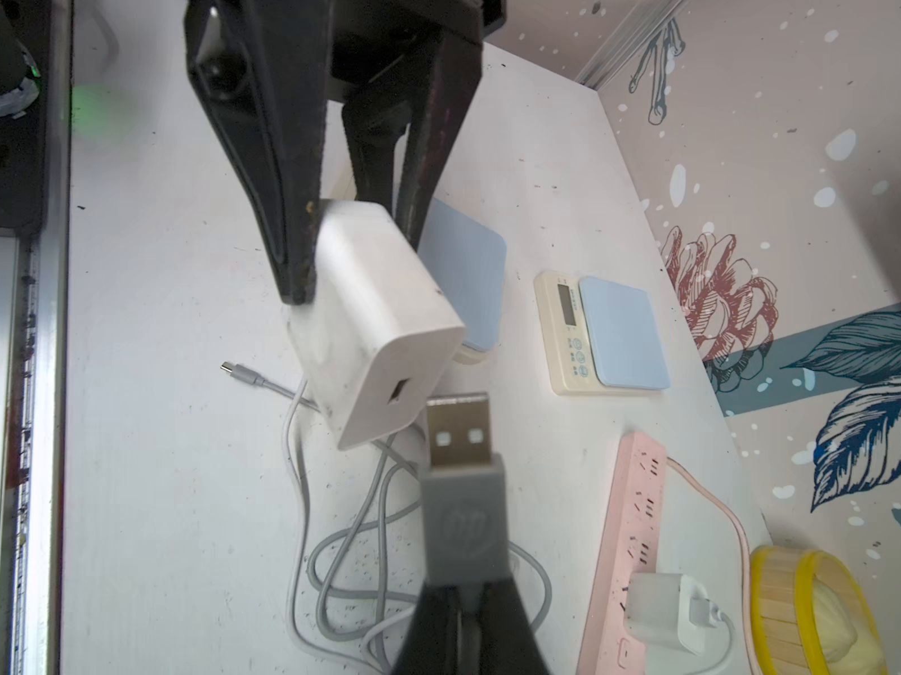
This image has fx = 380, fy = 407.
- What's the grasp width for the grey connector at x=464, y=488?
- About 0.6 inches.
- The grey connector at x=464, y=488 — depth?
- About 2.7 inches.
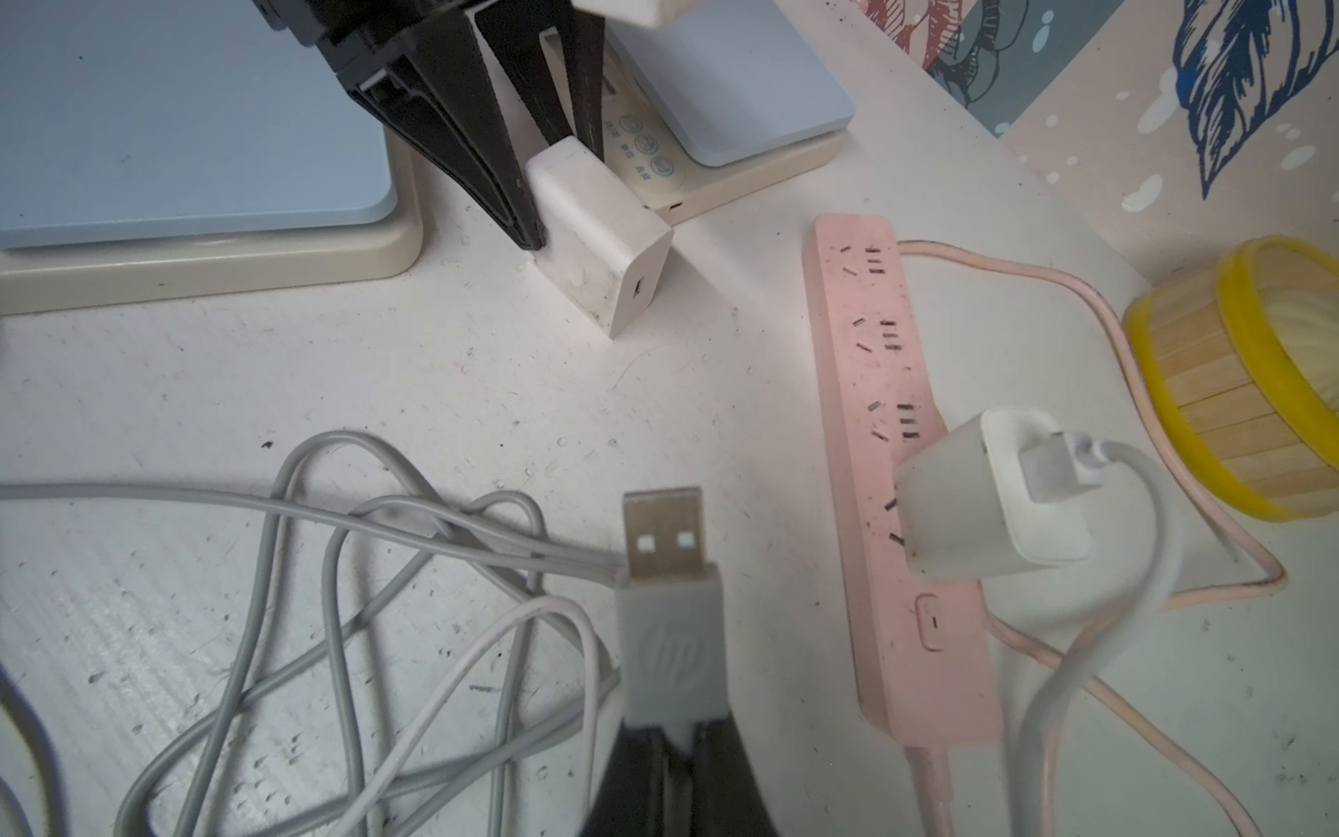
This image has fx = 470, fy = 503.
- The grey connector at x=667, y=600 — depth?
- About 2.7 inches.
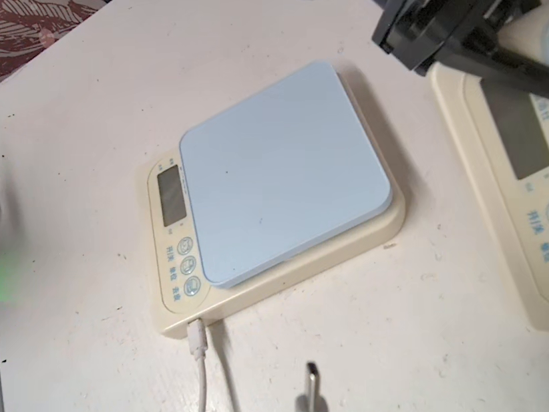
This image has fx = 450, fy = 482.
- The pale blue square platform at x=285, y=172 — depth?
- About 11.3 inches.
